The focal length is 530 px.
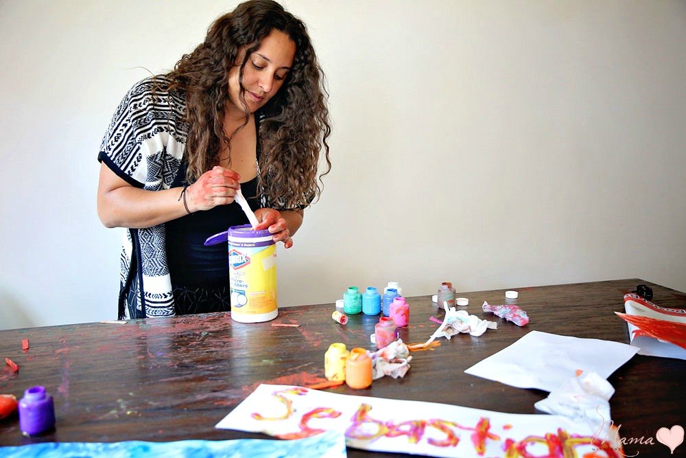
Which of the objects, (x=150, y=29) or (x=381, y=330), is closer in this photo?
(x=381, y=330)

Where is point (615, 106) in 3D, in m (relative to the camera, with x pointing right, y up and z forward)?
(1.31, 0.59, 2.54)

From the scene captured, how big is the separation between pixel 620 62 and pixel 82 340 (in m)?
2.54

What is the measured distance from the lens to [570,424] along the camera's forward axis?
831mm

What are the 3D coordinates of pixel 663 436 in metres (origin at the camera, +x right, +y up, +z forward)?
(0.48, -0.31, 0.80)

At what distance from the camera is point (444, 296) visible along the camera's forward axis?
1.39 m

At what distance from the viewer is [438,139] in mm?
2342

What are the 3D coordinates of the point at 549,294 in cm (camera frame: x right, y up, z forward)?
(60, -19, 154)

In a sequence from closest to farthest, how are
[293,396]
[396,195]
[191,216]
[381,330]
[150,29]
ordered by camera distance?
[293,396] → [381,330] → [191,216] → [150,29] → [396,195]

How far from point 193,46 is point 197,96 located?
0.73 meters

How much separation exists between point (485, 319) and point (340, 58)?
51.0 inches

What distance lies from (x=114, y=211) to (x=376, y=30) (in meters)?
1.36

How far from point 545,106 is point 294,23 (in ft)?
4.79

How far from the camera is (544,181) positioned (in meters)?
2.51

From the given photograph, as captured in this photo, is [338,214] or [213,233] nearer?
[213,233]

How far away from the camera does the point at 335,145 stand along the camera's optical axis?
7.28ft

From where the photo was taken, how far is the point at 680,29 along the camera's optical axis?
2.56 meters

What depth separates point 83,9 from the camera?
1881 mm

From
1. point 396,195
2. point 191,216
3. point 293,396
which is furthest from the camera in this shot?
point 396,195

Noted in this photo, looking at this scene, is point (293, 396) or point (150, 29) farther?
point (150, 29)

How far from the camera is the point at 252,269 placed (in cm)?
122

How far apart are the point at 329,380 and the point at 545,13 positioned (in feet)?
6.93

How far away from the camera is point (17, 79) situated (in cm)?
185
